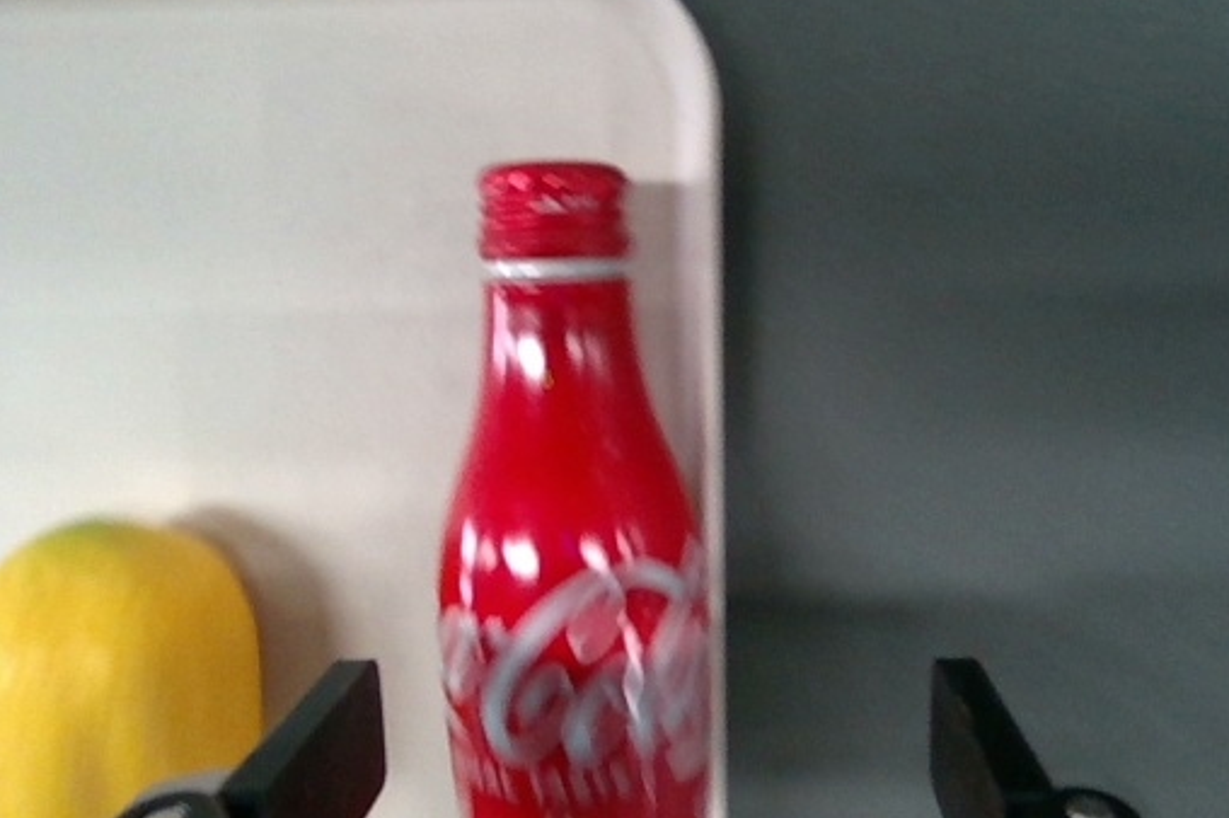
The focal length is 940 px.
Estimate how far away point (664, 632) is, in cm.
16.5
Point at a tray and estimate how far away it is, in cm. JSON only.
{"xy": [202, 160], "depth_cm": 20.5}
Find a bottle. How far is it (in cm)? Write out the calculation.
Position in the image: (574, 628)
Opposite edges: (441, 554), (702, 546)
Apparent size = sqrt((702 - 441)^2 + (554 - 546)^2) = 261 px
True size: about 4.7 cm
Depth = focal length * true size / apparent size = 940 * 4.7 / 261 = 16.9 cm
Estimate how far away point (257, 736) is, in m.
0.204
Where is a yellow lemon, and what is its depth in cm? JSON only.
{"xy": [100, 659], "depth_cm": 17.4}
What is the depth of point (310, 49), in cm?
20.2
